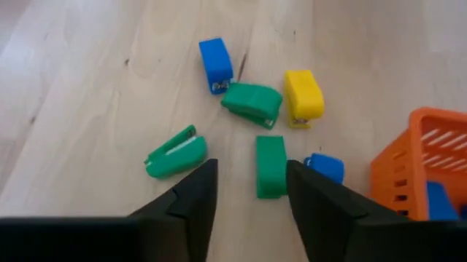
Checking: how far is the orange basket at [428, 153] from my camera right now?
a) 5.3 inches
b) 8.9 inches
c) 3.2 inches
a
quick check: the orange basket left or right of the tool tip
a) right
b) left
a
